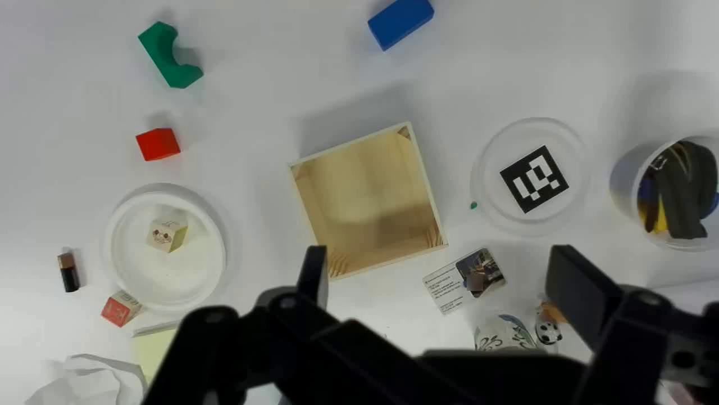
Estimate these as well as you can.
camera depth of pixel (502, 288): 48.3 centimetres
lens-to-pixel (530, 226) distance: 46.4 centimetres
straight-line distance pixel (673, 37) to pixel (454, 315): 36.9 centimetres
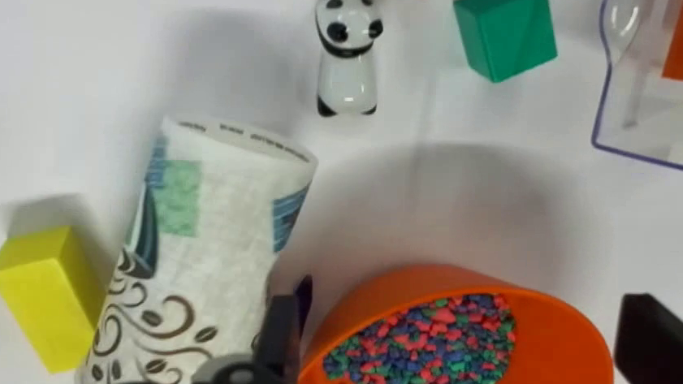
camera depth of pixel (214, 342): 22.2 centimetres
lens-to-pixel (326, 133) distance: 27.9 centimetres
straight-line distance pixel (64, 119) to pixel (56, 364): 11.5 centimetres
